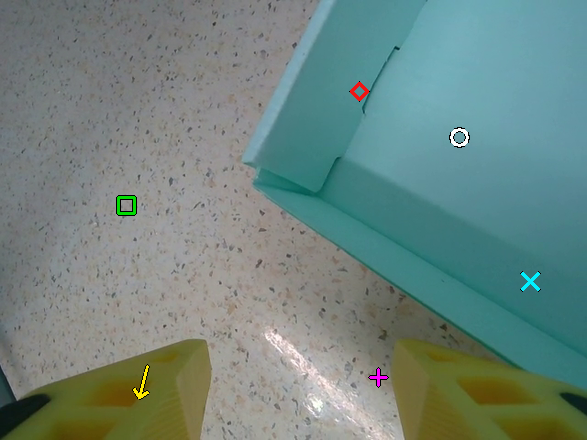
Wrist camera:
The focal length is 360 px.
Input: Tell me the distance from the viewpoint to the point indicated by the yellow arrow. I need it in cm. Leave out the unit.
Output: 6.5
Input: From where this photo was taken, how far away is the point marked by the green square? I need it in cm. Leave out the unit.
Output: 20.6
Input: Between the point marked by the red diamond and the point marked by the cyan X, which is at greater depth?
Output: point marked by the red diamond
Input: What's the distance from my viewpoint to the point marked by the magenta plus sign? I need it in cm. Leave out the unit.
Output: 12.2
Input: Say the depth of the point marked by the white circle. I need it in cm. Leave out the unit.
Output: 11.8
